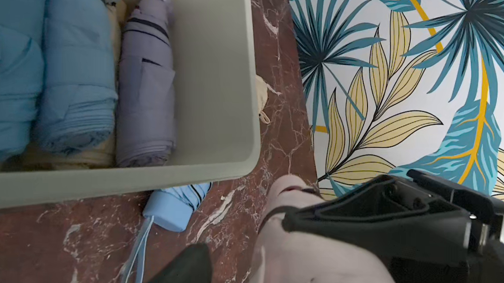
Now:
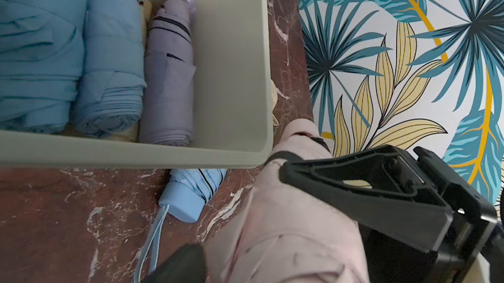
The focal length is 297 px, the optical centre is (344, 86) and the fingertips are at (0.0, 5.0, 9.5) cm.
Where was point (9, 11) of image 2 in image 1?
out of view
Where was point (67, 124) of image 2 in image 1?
[27, 145]
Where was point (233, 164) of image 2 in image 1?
[219, 177]
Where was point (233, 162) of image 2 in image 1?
[219, 176]
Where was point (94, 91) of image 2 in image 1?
[56, 108]
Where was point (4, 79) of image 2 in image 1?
out of view
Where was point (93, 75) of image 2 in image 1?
[55, 90]
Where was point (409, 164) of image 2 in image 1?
[410, 185]
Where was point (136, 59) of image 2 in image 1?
[105, 69]
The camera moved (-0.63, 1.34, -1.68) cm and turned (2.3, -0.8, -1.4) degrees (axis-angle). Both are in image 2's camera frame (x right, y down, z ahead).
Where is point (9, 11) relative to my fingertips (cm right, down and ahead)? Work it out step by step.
Same point in image 1: out of view, so can't triangulate
Estimated depth ≈ 17.6 cm
Right of the camera ≈ -19.9 cm
Down from the camera ≈ -4.2 cm
From the fingertips = (right, down, depth) − fingertips = (-19.9, -4.2, 17.6) − (0.0, 5.0, 9.5) = (-19.9, -9.2, 8.1) cm
Is that point where the fingertips would close? no
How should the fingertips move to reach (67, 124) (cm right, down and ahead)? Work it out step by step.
Same point in image 1: (27, 145)
Lens distortion: small
Without the rotation = (27, 145) rotated by (-2.3, 0.8, 1.4) degrees = (32, 149)
Disparity in x = 32 − 67 = -35 px
Pixels from centre = 32 − 344 = -312 px
Depth = (focal length × move right − pixels from centre × move ahead) / disparity = (297 × (-0.63) − (-312) × (-1.68)) / (-35) = (-187.11 − 524.16) / (-35) = -711.27 / (-35) = 20.3 cm
Right of the camera ≈ -19.0 cm
Down from the camera ≈ 2.4 cm
From the fingertips = (right, down, depth) − fingertips = (-19.0, 2.4, 20.3) − (0.0, 5.0, 9.5) = (-19.0, -2.6, 10.8) cm
Is that point where the fingertips would close? no
